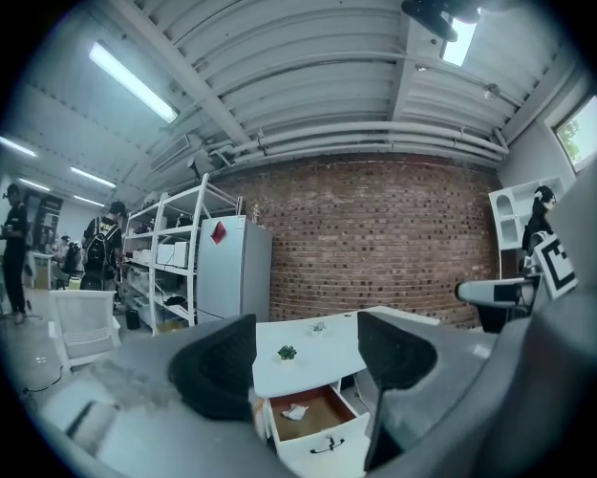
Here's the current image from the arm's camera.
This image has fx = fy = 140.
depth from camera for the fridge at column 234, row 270 Somewhere near 104.5cm.
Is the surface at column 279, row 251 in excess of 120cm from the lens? Yep
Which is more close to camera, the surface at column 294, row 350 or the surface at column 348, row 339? the surface at column 294, row 350
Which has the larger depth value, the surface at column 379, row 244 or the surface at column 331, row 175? The surface at column 331, row 175, by depth.
